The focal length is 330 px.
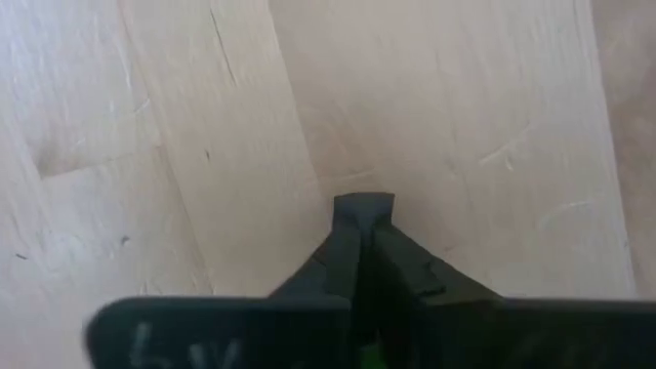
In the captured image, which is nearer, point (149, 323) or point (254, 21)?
point (149, 323)

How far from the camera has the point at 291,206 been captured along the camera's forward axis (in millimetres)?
112

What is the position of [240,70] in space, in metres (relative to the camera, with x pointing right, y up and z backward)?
(-0.027, 0.036, -0.107)

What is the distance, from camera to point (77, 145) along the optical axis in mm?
113

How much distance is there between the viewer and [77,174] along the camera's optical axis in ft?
0.375

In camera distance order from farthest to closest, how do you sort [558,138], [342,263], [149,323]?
[558,138]
[342,263]
[149,323]

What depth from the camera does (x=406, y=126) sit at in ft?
0.349

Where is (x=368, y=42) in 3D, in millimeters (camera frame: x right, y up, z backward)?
(13, 44, -104)

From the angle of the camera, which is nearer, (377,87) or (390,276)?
(390,276)

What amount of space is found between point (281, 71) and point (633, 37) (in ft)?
0.351

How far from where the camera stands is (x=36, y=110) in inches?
4.42

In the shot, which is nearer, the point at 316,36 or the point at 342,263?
the point at 342,263

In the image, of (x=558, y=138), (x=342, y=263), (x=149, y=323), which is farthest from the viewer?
(x=558, y=138)

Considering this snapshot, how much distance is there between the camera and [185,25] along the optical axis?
0.106 m

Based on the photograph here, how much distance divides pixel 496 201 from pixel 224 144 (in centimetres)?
9.1

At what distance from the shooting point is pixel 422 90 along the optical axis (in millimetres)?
105

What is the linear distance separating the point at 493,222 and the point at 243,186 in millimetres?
83

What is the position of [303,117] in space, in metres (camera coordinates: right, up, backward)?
(-0.007, 0.021, -0.108)

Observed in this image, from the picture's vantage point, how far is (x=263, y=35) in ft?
0.345

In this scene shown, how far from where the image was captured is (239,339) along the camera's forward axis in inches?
1.37

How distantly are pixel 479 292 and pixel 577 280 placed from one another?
2.90 inches

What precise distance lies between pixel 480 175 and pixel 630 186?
0.047 meters
